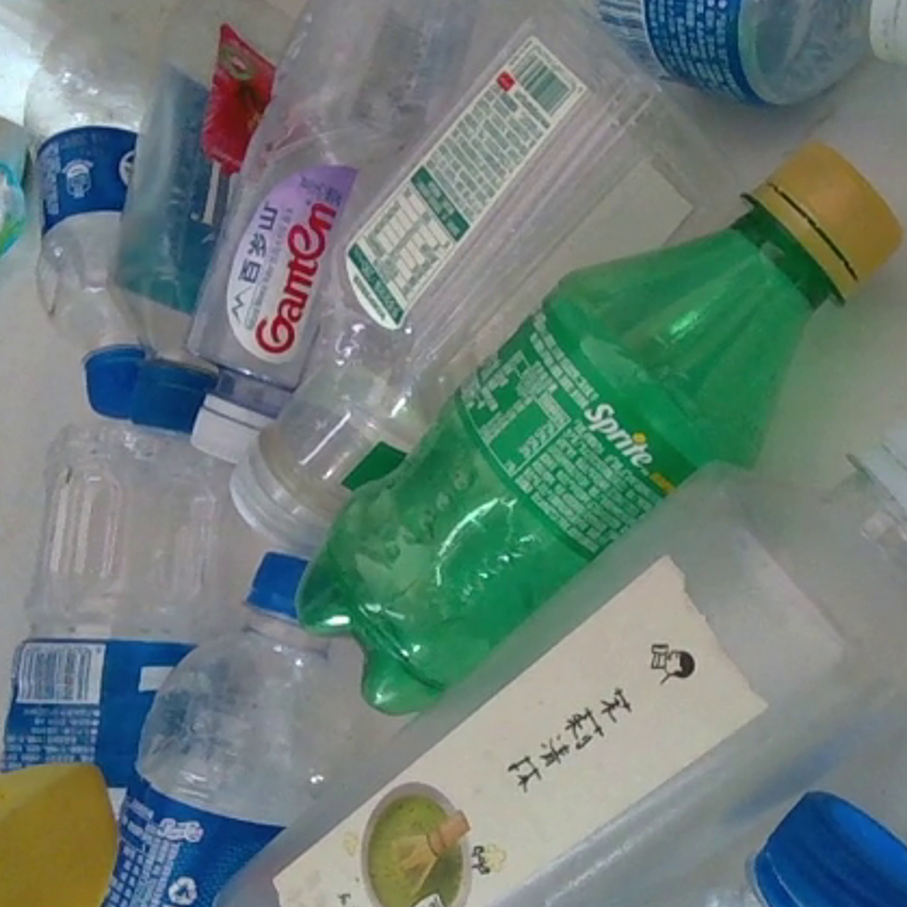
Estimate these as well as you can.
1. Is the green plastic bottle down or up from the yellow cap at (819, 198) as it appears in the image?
Down
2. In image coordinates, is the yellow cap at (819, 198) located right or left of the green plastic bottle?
Right
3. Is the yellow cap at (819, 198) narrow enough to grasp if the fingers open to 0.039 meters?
Yep
